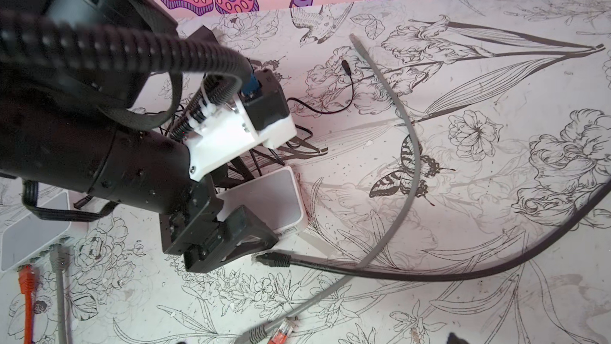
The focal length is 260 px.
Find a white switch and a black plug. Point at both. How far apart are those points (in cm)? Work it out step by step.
White switch: pixel (270, 199), depth ~ 28.8 cm
Black plug: pixel (272, 259), depth ~ 27.3 cm
Difference across the image ~ 5.8 cm
Depth difference = 28.8 - 27.3 = 1.5 cm
Straight-line distance = sqrt(difference across the image**2 + depth difference**2) = sqrt(5.8**2 + 1.5**2) = 6.0 cm
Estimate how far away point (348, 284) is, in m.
0.258
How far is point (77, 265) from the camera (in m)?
0.339
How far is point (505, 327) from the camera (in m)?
0.218
